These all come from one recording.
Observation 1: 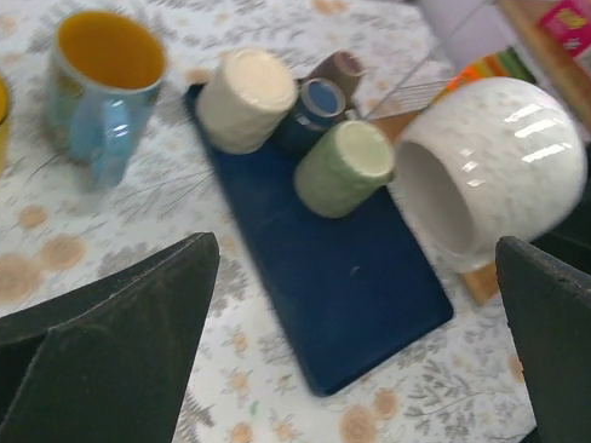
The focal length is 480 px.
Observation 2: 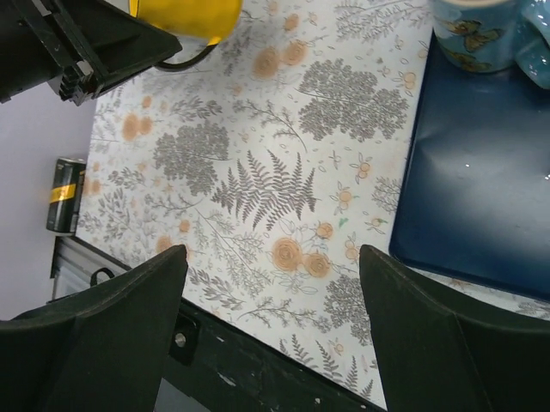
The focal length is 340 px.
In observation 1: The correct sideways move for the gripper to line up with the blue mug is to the left.
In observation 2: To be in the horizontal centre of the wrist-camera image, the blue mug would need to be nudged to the left.
